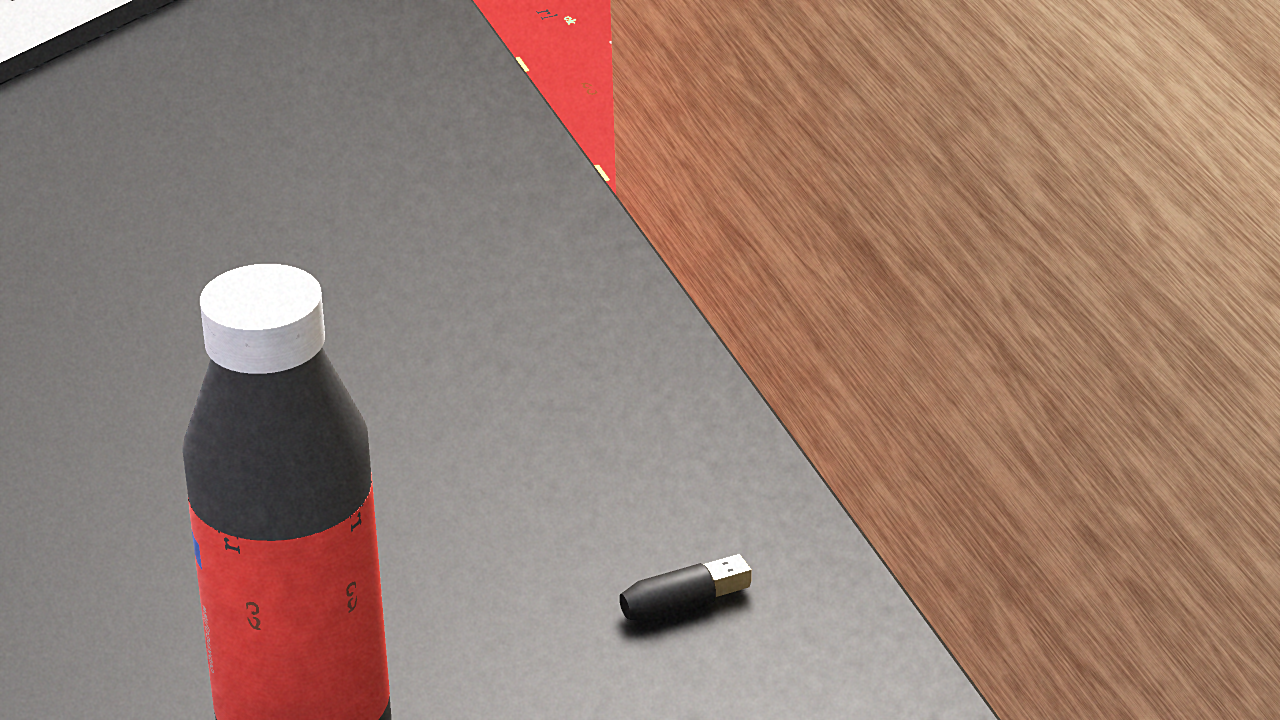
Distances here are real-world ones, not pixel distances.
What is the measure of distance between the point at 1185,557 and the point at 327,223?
39.9 cm

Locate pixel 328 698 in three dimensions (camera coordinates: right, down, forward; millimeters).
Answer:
(-81, 89, 853)

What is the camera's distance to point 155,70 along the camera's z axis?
1202 mm

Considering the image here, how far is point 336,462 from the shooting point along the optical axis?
2.685 feet

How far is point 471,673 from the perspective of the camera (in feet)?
2.986

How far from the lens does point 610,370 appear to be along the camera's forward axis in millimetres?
1033

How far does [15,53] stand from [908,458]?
1.793ft

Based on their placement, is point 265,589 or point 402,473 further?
point 402,473

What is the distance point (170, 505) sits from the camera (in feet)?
3.210

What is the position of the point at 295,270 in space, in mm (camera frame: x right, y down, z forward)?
(-86, -22, 818)

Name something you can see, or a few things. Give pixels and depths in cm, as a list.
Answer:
- bottle (283,511): 81.6 cm

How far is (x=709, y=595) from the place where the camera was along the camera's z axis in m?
0.927

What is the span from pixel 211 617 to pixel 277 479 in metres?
0.055

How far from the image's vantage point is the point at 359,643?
0.851m

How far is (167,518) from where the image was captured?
0.973m

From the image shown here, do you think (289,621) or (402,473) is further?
(402,473)

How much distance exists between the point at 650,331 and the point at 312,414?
0.254 meters

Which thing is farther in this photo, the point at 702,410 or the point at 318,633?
the point at 702,410
